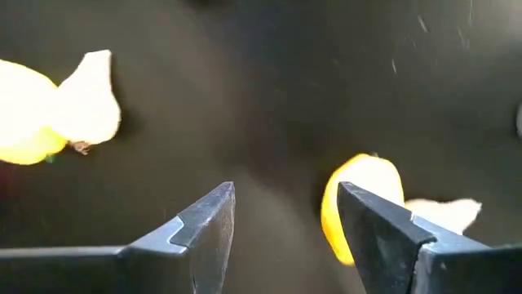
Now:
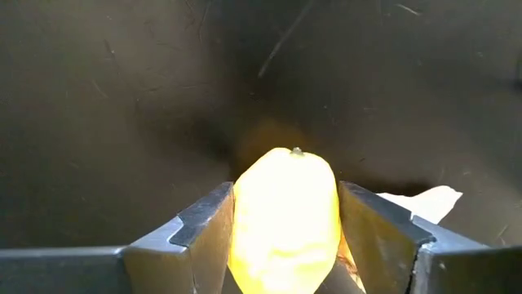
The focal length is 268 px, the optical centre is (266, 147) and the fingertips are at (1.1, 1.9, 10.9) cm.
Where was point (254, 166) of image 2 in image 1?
[345, 165]
